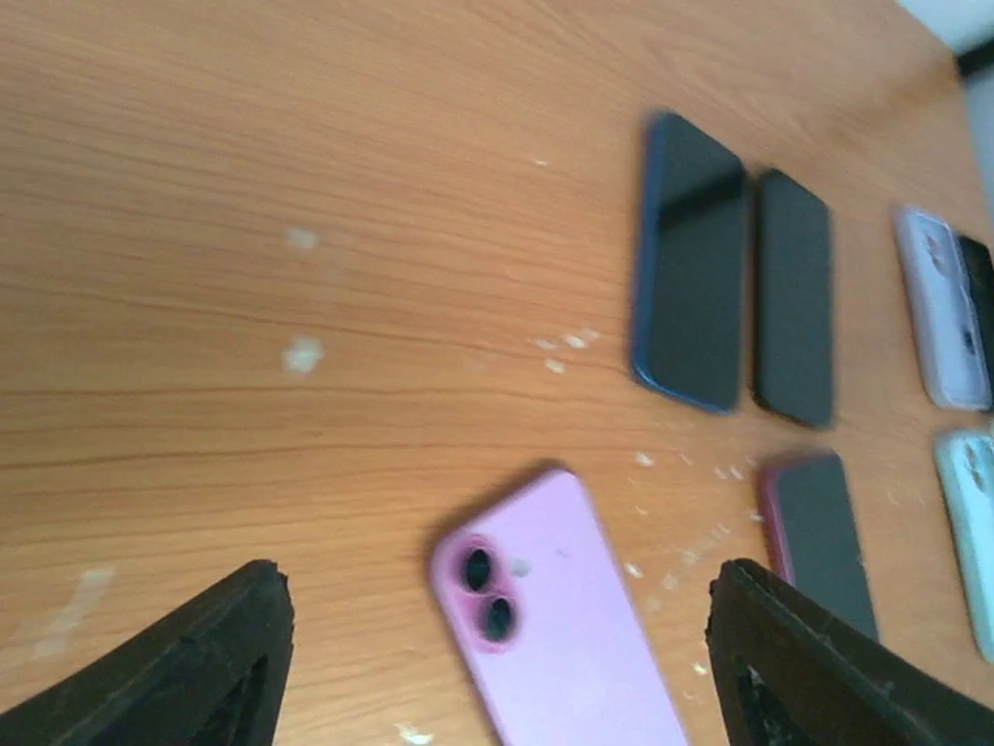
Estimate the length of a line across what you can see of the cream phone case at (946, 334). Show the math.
Physical span ≈ 15.6 cm
Endpoints: (922, 212), (961, 407)
Apparent span = sqrt((961 - 922)^2 + (407 - 212)^2) = 199 px
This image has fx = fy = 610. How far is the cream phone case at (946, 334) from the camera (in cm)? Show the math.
Distance = focal length * physical span / apparent span = 610 * 15.6 / 199 = 47.8 cm
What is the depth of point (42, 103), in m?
0.16
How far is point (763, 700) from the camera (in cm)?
8.0
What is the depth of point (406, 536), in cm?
19.6
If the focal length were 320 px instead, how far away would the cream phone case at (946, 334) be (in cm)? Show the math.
Distance = focal length * physical span / apparent span = 320 * 15.6 / 199 = 25.1 cm
